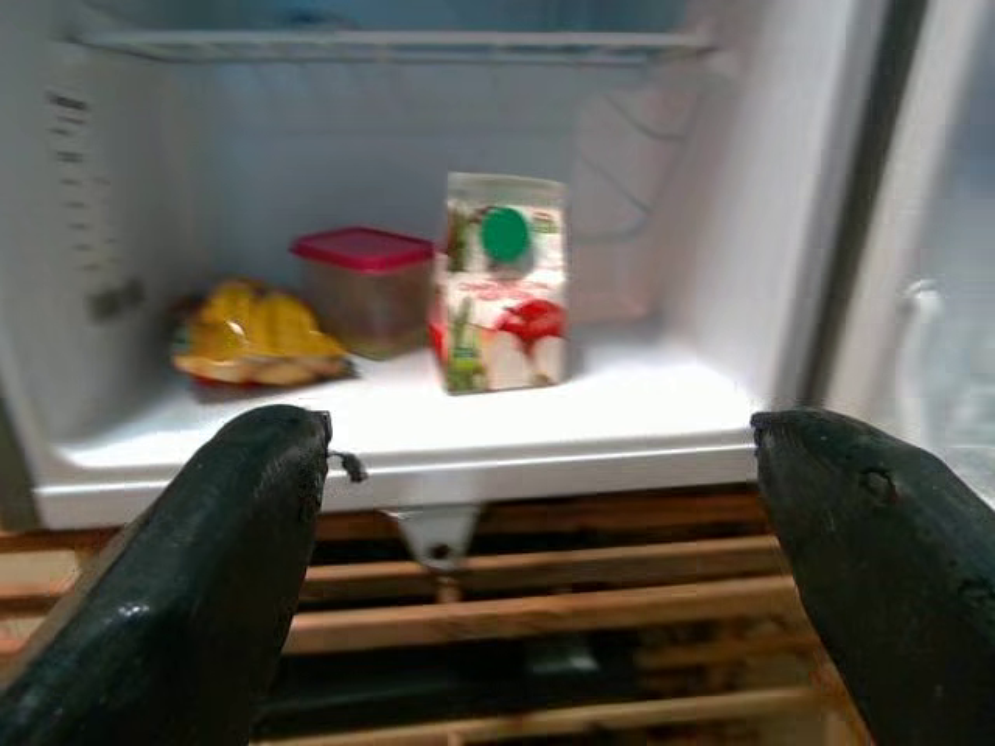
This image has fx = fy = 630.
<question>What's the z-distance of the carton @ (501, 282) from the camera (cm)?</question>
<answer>The camera is 34.3 cm from the carton @ (501, 282).</answer>
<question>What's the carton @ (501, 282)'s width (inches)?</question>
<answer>Looks like 2.8 in.</answer>
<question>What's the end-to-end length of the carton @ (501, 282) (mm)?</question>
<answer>It's about 119 mm long.</answer>
